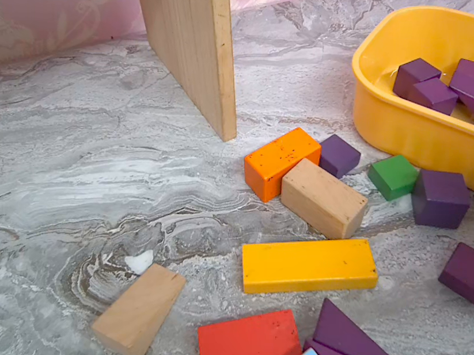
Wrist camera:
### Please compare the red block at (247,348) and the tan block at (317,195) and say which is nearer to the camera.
The red block

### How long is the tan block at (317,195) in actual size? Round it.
0.06 metres

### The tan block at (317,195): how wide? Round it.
0.04 metres

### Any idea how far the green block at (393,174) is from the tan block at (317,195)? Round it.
0.08 metres

